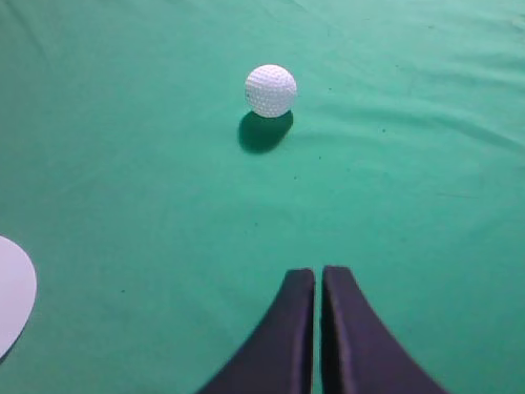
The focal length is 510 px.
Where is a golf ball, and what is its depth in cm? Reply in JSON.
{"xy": [270, 83], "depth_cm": 37.5}
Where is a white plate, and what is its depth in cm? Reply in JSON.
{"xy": [3, 268], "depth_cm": 33.3}
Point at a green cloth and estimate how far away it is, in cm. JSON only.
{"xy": [459, 162], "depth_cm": 35.7}
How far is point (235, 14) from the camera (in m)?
0.500
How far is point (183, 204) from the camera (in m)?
0.357
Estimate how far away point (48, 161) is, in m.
0.397
